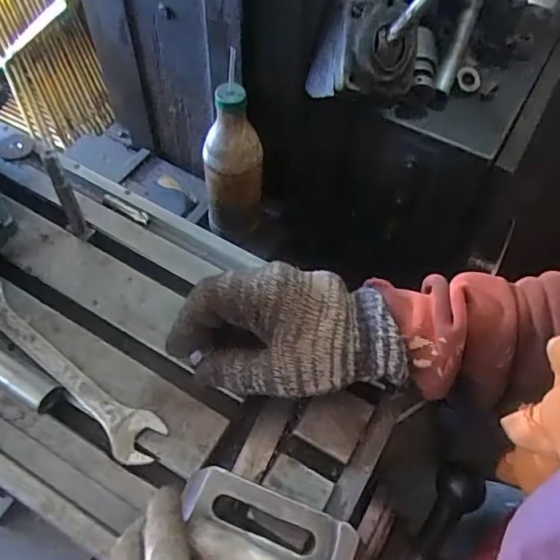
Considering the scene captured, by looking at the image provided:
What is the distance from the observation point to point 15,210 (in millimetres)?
466

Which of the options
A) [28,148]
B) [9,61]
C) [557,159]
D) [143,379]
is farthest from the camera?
[9,61]

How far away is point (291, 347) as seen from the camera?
1.139ft

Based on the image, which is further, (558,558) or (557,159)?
(557,159)

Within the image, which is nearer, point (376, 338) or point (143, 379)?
point (376, 338)

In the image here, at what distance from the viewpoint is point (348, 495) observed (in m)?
0.369

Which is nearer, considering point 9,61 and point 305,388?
point 305,388

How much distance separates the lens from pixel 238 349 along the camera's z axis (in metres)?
0.360

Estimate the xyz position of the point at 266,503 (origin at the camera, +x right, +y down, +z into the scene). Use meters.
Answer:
(-0.009, 0.143, 0.339)

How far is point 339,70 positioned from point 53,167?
0.888 feet

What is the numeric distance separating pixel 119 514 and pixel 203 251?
0.214 meters

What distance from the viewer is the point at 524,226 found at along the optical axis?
1.092 metres

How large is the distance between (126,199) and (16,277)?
11.4 cm

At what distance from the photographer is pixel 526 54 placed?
0.635 m

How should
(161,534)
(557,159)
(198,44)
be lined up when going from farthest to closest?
(557,159), (198,44), (161,534)

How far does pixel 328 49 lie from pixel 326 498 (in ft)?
1.319

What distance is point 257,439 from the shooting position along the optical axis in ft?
1.335

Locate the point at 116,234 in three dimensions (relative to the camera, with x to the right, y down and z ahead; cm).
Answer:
(-14.2, -3.9, 46.3)

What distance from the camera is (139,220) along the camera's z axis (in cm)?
47.0

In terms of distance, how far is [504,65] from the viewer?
0.624 meters

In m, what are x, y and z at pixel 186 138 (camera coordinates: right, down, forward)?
(-0.121, -0.183, 0.687)

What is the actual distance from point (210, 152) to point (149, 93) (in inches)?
6.28

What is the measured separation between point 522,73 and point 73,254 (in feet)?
1.788
